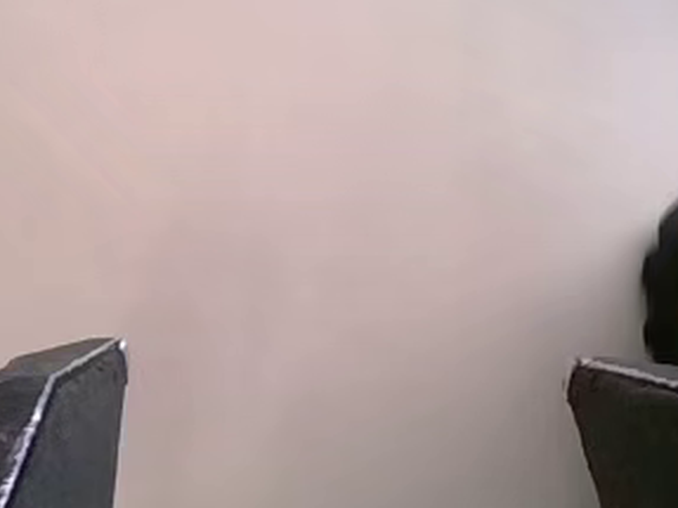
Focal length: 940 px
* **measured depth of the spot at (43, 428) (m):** 0.072
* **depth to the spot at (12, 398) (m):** 0.075
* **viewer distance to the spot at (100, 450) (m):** 0.087
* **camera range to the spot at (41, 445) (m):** 0.071
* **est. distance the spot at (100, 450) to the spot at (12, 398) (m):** 0.015
